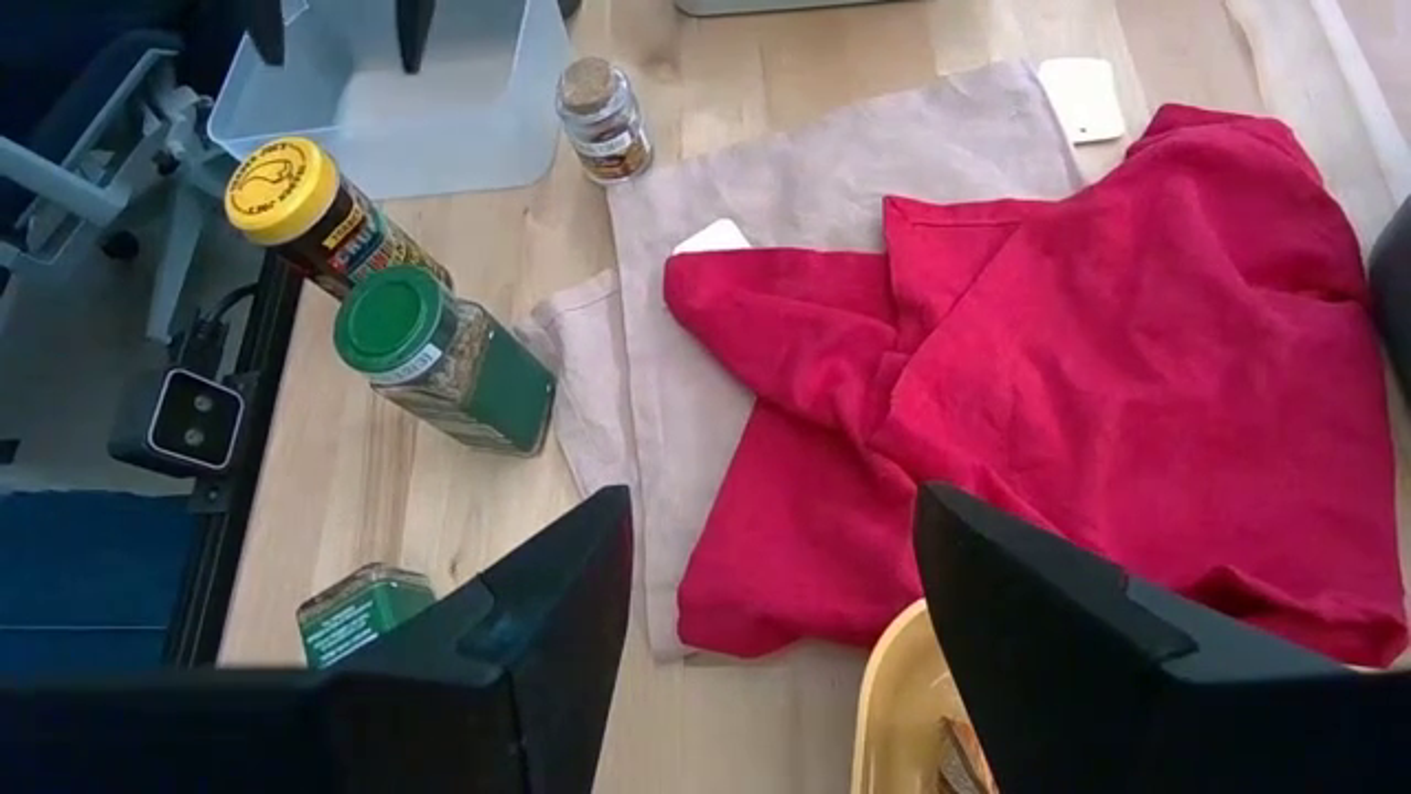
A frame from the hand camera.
<question>Which side of the yellow-lidded jar @ (300, 210) would you tap to send it toward the middle of the picture, left or right?</question>
<answer>left</answer>
<question>To put the red cloth @ (1094, 356) at the image centre by sliding the object itself, should it move right or left?</question>
<answer>left</answer>
